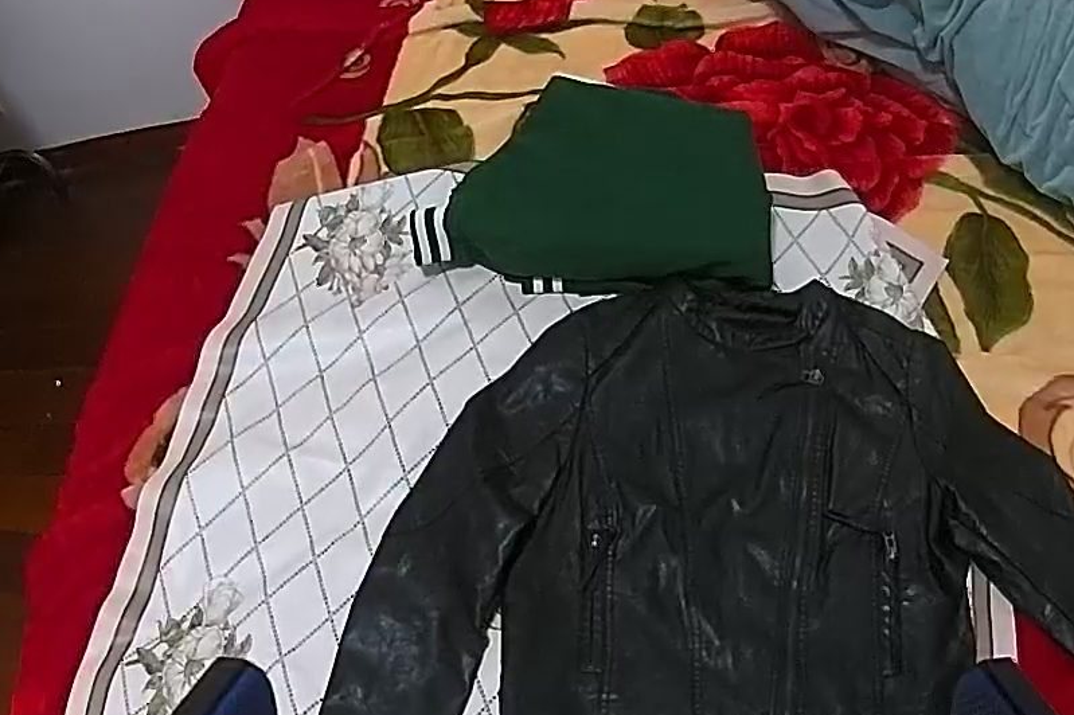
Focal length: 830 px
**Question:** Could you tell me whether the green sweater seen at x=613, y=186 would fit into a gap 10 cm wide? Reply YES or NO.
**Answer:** NO

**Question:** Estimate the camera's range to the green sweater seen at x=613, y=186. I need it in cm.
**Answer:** 85.6 cm

